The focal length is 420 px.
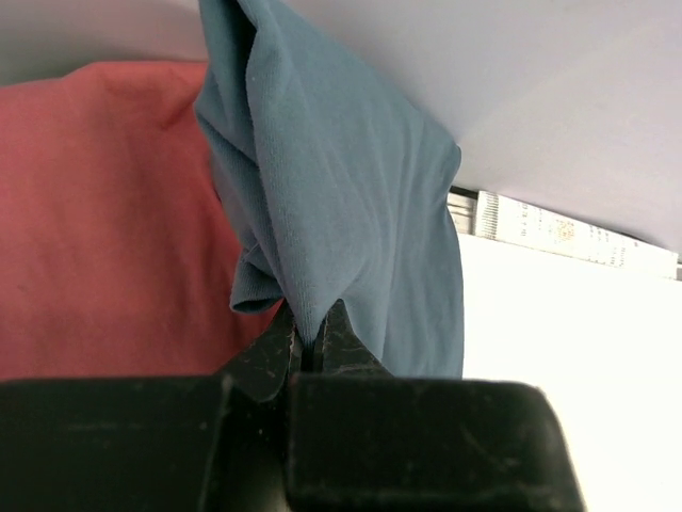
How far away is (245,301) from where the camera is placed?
142 mm

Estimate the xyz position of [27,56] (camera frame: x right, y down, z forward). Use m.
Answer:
(-0.158, -0.105, 0.214)

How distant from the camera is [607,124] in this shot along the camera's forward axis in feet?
0.811

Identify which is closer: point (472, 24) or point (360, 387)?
point (360, 387)

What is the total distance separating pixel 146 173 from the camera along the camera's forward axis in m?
0.207

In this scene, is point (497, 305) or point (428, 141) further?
point (497, 305)

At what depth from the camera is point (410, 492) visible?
29 mm

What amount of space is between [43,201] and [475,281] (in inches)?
11.86

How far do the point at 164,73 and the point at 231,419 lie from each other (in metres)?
0.209

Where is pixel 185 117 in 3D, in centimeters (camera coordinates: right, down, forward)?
(-7.6, -7.3, 21.4)

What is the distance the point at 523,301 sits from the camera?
0.370 meters

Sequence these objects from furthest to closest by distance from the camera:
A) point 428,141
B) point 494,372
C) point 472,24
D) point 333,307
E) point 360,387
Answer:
point 494,372 > point 428,141 > point 472,24 > point 333,307 > point 360,387

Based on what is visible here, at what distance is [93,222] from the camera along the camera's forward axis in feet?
0.629

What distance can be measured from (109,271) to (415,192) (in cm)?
17.2

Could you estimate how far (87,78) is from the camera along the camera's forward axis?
0.193 metres

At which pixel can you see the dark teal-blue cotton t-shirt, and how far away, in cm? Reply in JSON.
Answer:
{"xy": [341, 192], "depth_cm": 14.6}

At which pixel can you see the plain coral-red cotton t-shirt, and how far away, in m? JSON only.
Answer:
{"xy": [107, 213], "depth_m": 0.195}

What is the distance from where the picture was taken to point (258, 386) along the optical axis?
0.238ft

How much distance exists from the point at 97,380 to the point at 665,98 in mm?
283
